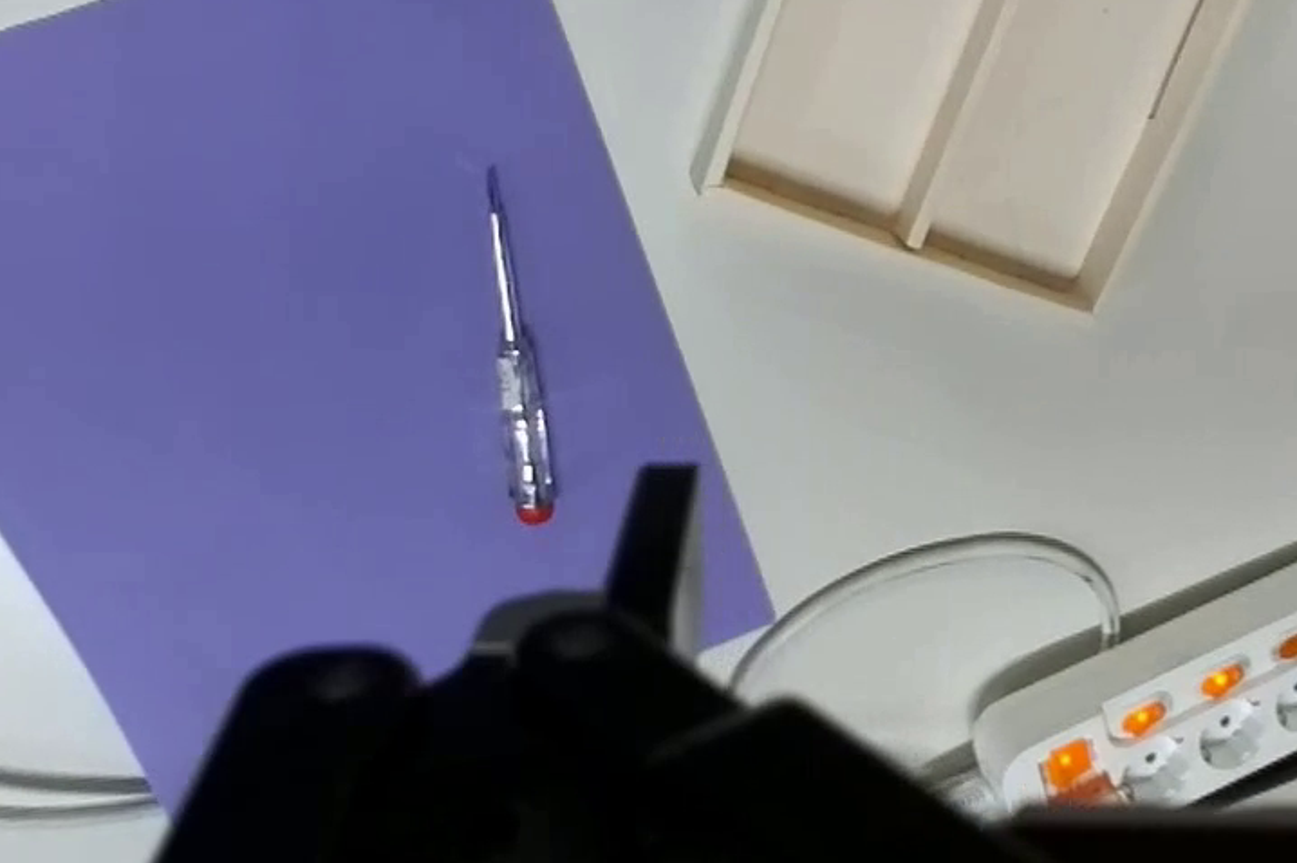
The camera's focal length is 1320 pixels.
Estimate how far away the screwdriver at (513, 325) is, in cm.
52.8
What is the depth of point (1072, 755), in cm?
61.2
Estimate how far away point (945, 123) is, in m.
0.525
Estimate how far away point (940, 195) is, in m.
0.528
